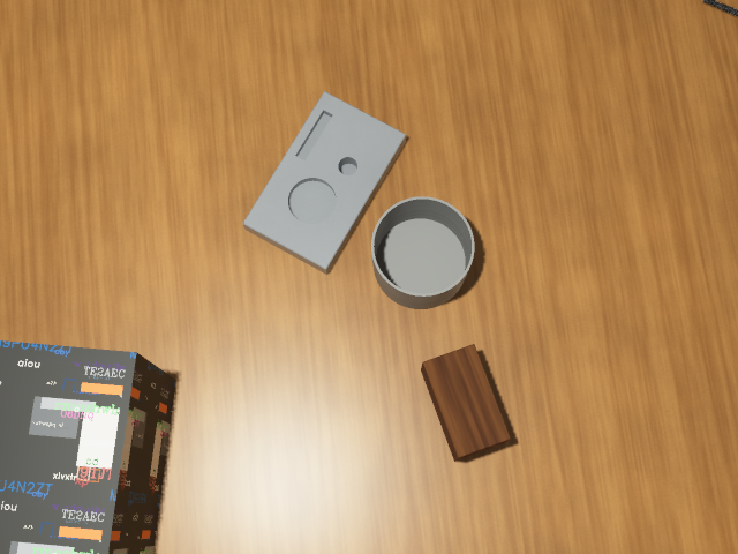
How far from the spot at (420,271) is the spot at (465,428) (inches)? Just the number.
3.5
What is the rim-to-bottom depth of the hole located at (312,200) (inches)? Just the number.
0.2
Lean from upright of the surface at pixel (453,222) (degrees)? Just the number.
1
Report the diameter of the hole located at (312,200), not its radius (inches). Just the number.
1.0
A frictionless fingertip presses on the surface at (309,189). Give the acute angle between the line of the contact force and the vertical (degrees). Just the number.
0
